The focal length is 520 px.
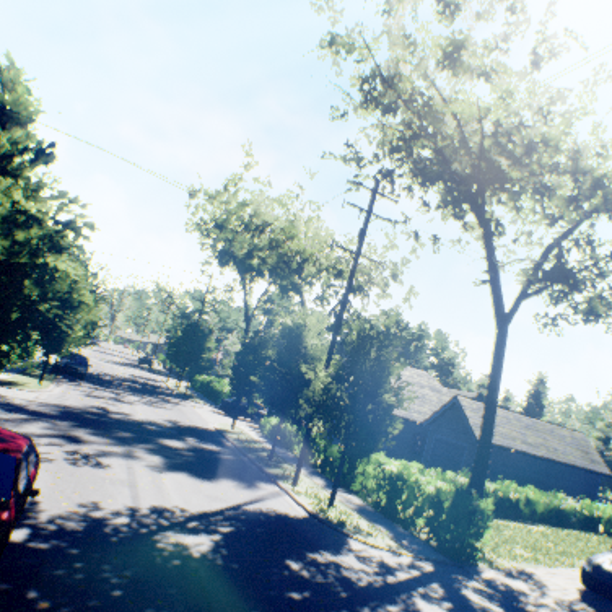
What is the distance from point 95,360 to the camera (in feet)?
212

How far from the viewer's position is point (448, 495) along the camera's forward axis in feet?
48.7

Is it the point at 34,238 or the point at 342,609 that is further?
the point at 34,238

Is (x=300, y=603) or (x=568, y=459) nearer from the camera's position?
(x=300, y=603)

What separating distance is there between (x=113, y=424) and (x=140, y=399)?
41.7ft

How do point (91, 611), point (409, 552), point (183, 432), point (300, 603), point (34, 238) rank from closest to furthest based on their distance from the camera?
point (91, 611), point (300, 603), point (34, 238), point (409, 552), point (183, 432)

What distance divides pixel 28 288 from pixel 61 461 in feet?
19.9

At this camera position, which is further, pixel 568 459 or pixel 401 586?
pixel 568 459

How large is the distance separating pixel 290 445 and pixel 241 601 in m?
20.1

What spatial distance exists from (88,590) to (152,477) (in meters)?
7.69

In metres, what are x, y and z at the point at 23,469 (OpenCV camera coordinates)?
(-4.52, 2.68, 8.48)

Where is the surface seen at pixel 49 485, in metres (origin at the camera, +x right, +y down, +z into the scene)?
(-5.92, 4.25, 12.15)

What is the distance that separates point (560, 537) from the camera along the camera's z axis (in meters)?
21.3

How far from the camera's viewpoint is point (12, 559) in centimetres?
808

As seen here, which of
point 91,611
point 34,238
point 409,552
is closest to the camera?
point 91,611

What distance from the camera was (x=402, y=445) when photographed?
1503 inches

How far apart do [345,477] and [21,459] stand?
1618 centimetres

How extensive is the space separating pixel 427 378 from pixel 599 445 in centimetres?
4166

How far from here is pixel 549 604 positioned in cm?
1210

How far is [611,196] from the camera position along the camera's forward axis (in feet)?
67.7

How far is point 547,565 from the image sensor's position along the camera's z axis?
1560 centimetres

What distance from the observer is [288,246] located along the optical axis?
109 ft

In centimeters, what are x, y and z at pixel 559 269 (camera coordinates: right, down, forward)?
(984, -132, 1978)
